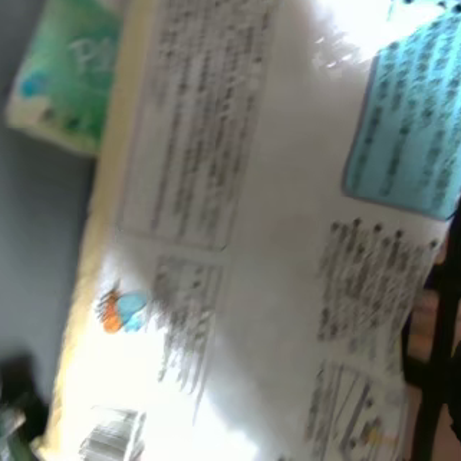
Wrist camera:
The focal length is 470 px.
From the hand's current position, the green wipes packet @ 58,102 is to the left.
The along-axis distance from the fingertips to the green wipes packet @ 58,102 works out to 3 inches.
